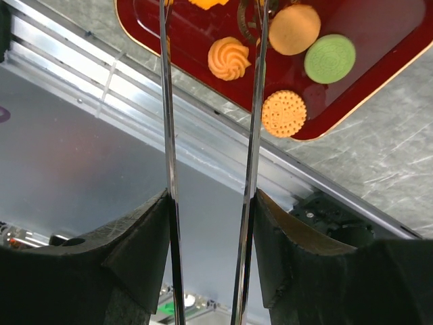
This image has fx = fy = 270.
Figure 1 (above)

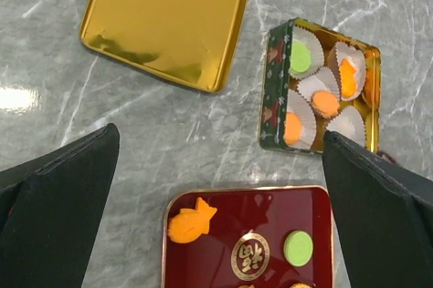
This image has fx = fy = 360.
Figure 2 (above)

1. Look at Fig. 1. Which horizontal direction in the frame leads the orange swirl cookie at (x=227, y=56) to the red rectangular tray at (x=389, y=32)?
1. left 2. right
2
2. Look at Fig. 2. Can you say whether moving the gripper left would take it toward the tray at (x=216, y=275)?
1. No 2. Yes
2
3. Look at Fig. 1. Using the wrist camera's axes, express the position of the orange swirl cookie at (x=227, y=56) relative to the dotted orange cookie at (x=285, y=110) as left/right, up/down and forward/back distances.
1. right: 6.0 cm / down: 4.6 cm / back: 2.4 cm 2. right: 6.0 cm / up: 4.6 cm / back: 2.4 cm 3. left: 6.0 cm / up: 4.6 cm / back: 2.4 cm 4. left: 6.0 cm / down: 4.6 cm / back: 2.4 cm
3
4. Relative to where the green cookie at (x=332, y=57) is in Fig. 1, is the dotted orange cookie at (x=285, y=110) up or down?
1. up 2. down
2
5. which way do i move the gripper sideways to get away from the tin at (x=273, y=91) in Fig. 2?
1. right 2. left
2
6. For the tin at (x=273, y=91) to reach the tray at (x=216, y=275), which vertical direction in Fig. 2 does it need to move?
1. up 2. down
2
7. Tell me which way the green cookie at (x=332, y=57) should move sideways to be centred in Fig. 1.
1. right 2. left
2
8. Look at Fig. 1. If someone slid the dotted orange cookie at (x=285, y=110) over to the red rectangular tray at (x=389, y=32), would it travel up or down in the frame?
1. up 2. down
1
